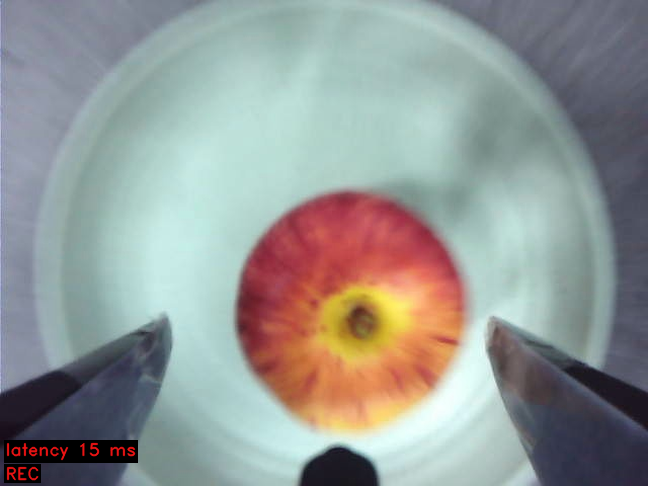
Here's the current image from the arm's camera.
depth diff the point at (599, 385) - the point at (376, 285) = -2.4 cm
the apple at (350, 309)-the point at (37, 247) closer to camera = the apple at (350, 309)
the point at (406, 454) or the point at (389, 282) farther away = the point at (406, 454)
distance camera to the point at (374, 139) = 18.5 cm
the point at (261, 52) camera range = 18.7 cm
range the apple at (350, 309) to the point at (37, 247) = 15.9 cm
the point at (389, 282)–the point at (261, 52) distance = 12.1 cm
